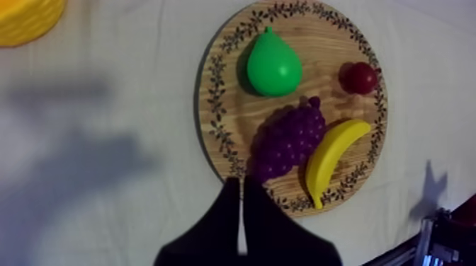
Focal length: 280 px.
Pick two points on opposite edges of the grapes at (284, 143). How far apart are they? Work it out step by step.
True span ≈ 11.4 cm
Endpoints: (251, 165), (324, 118)
Span in the image = √((324 − 251)² + (165 − 118)²) = 87 px
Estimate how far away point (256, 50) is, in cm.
32.8
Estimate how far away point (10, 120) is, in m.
0.26
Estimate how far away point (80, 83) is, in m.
0.30
